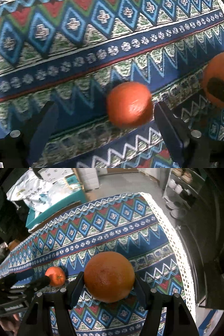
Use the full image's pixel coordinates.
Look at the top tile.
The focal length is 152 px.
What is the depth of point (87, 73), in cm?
15.7
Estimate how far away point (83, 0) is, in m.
0.161
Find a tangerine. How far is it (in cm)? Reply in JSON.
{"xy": [129, 104], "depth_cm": 12.2}
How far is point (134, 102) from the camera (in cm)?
12.2
